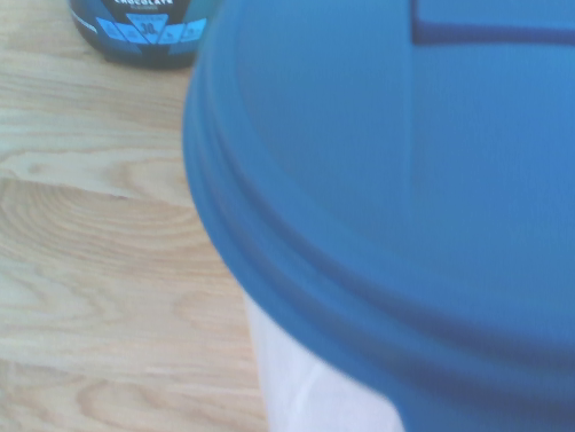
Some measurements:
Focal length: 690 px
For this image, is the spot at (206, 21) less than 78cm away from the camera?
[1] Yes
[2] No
[1]
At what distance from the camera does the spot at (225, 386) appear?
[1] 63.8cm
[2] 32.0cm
[2]
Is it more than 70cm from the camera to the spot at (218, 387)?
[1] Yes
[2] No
[2]
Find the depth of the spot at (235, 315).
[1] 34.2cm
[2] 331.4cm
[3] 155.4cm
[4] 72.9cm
[1]
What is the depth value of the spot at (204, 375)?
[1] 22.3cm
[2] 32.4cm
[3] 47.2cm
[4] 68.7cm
[2]
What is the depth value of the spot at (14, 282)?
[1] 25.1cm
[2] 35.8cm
[2]
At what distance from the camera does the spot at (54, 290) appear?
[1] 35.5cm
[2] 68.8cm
[1]
